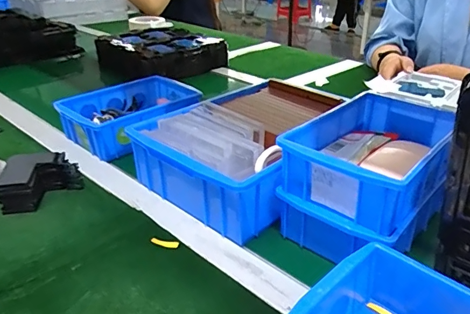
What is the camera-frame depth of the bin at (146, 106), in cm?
68.8
